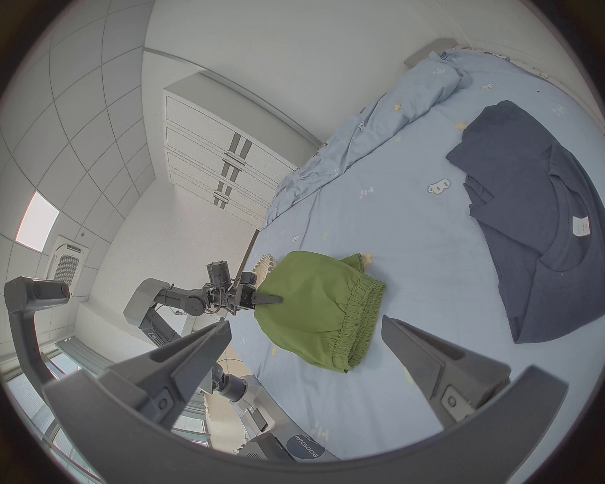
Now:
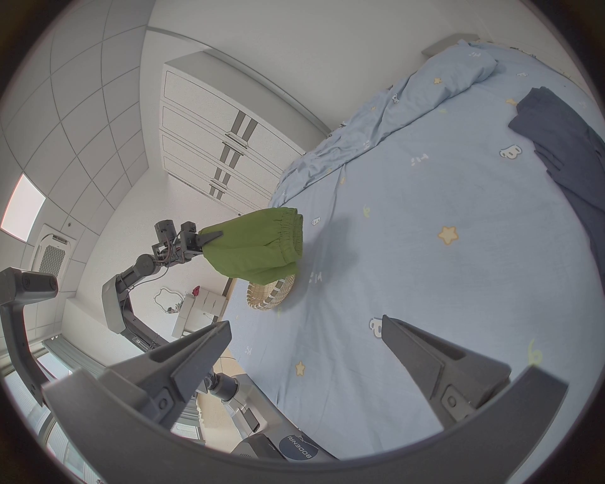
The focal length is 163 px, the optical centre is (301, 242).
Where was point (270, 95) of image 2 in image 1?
[263, 113]
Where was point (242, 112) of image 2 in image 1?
[238, 134]
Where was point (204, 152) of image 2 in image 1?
[207, 168]
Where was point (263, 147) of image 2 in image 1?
[259, 163]
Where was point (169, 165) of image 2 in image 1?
[175, 178]
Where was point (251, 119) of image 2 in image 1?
[247, 140]
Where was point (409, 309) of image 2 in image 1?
hidden
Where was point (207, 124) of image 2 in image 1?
[207, 144]
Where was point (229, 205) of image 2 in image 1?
[232, 213]
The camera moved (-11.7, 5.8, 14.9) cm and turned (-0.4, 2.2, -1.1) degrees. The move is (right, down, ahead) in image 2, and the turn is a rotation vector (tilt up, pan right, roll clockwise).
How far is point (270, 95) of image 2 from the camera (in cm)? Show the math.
In image 1: (263, 113)
Lens distortion: too large to triangulate
Depth by eye ≈ 119.5 cm
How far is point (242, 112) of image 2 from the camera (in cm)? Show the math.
In image 1: (238, 134)
Lens distortion: too large to triangulate
Depth by eye ≈ 103.5 cm
